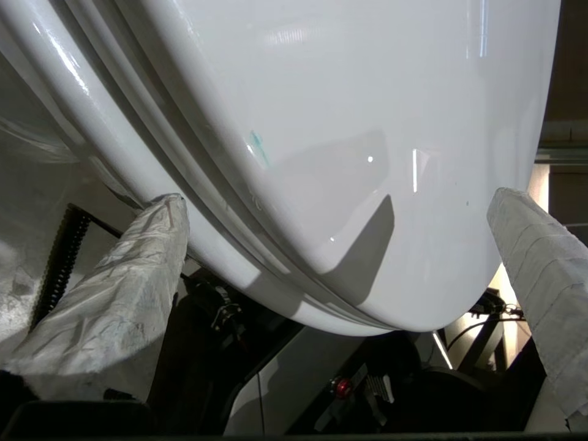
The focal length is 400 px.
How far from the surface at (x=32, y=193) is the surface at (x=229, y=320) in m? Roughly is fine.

about 0.28 m

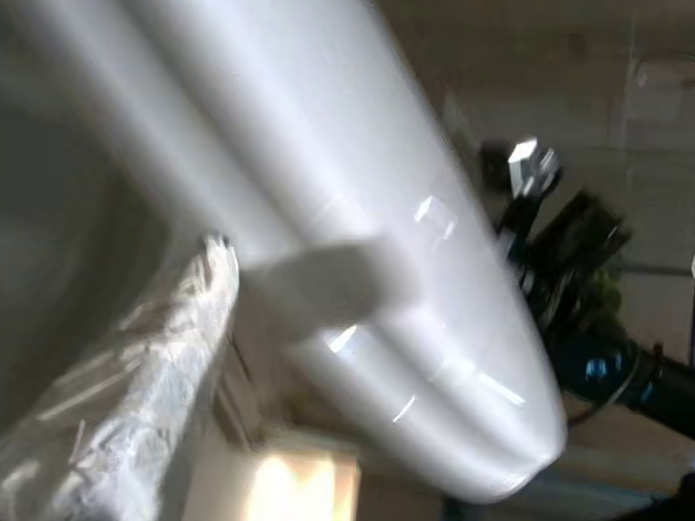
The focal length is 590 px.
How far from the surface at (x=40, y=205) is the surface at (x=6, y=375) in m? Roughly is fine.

about 0.13 m

